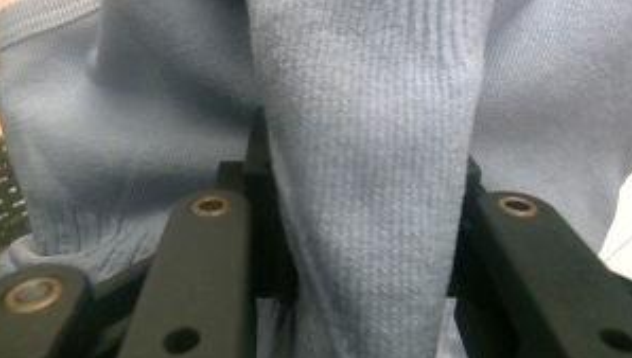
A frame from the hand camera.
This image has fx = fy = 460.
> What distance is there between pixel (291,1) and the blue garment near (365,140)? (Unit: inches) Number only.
1.0
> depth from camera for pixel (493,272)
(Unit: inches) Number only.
2.9
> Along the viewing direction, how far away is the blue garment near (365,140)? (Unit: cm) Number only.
7.2
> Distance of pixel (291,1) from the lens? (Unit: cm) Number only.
7.3
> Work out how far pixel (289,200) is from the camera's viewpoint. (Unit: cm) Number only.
7.9
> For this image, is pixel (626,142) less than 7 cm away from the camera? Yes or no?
no
